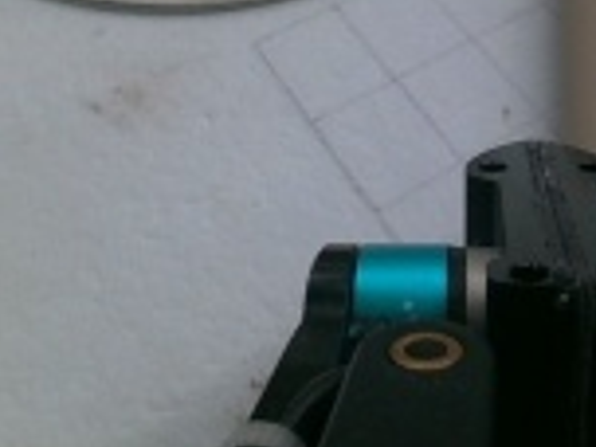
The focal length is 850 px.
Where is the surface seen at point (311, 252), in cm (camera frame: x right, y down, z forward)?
(0.3, 0.5, 15.5)

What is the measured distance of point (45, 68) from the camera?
0.595ft

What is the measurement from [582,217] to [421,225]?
0.080 meters

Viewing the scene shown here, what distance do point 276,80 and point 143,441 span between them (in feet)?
0.242

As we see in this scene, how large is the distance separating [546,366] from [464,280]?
0.034 ft

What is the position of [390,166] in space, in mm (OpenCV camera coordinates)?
(18, -11, 162)

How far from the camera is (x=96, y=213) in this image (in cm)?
16.3

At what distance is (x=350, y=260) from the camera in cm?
7.5

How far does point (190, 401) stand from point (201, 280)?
0.022 m

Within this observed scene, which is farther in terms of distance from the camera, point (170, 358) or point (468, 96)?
point (468, 96)

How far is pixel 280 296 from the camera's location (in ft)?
0.497

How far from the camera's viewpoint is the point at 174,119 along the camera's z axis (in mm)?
172

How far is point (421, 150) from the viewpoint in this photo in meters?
0.163

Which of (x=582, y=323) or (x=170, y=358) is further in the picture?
(x=170, y=358)

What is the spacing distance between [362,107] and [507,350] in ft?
0.350

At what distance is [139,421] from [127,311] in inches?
0.76

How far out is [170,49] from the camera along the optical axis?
18.1 centimetres

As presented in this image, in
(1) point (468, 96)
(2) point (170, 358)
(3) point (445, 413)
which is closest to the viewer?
(3) point (445, 413)

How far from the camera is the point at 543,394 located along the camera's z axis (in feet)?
0.221

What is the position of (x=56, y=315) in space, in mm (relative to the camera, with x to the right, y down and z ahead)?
(-40, 15, 154)

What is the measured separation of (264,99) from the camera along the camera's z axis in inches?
6.79

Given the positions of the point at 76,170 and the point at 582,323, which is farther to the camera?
the point at 76,170

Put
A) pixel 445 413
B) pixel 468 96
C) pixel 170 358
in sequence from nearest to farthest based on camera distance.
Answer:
1. pixel 445 413
2. pixel 170 358
3. pixel 468 96
